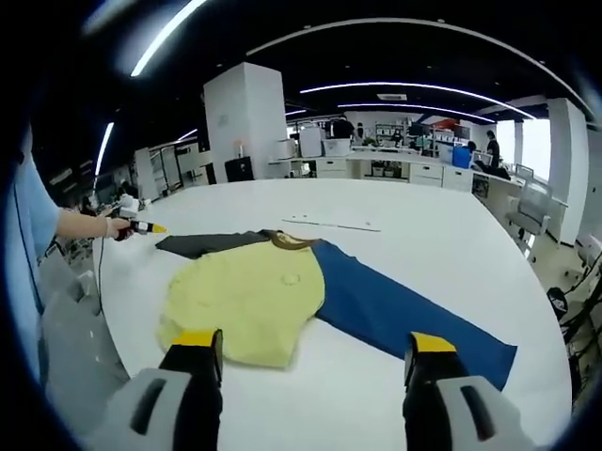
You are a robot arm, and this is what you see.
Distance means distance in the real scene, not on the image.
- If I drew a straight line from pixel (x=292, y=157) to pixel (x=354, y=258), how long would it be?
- Roughly 257.8 cm.
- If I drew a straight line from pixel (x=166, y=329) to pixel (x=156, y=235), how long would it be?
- Roughly 62.5 cm.
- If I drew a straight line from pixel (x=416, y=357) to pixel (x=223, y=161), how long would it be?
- Roughly 344.4 cm.
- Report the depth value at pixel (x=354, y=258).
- Roughly 38.3 cm from the viewpoint.
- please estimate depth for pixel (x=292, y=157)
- Maybe 262.6 cm.
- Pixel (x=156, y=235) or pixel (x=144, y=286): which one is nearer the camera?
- Pixel (x=144, y=286) sits closer.
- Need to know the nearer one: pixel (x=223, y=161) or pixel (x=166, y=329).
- Pixel (x=166, y=329) is closer.
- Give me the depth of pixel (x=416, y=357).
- Somewhere near 7.4 cm.
